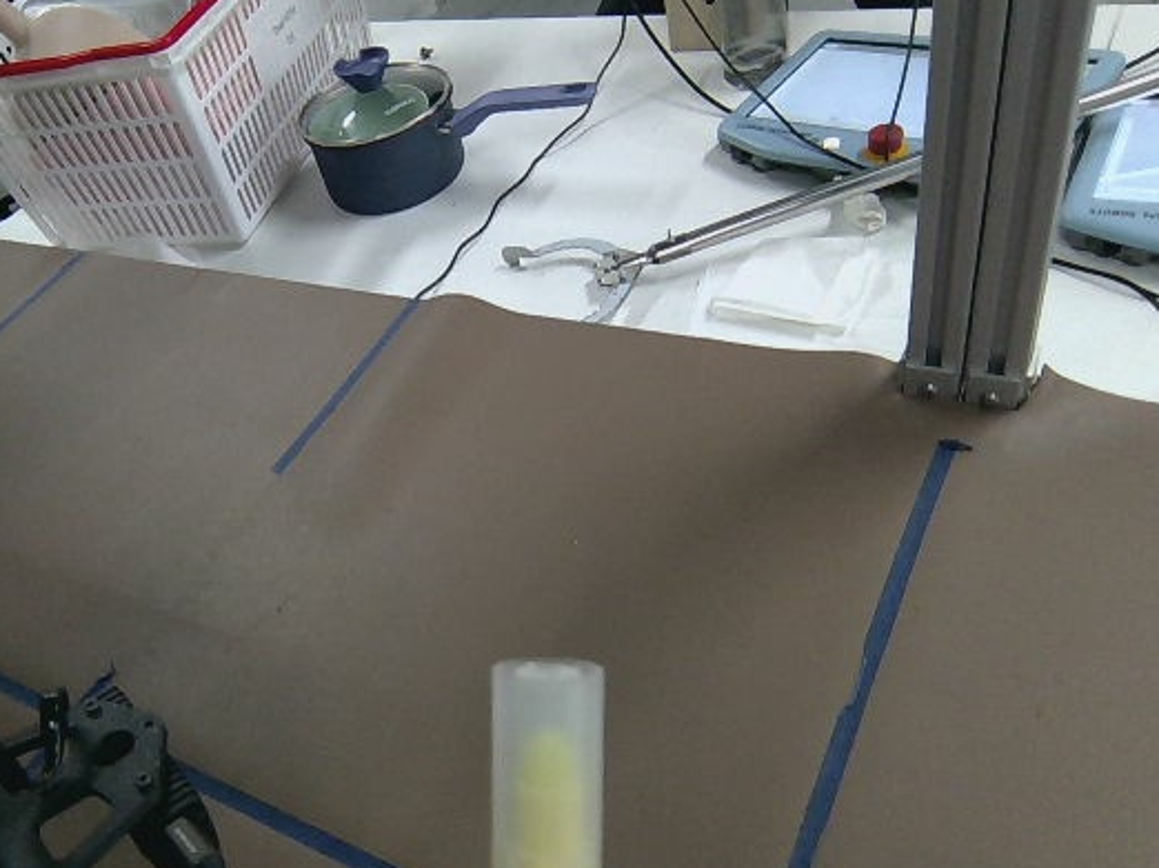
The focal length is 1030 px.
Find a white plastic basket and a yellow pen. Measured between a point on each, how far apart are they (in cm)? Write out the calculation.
White plastic basket: pixel (165, 140), depth ≈ 104.2 cm
Yellow pen: pixel (549, 702), depth ≈ 13.5 cm
Offset across the image ≈ 50.1 cm
Depth offset = 104.2 − 13.5 = 90.7 cm
Straight-line distance = √(offset across the image² + depth offset²) = √(50.1² + 90.7²) = 103.6 cm
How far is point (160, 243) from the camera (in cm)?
115.1
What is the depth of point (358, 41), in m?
1.295
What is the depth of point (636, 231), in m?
0.970
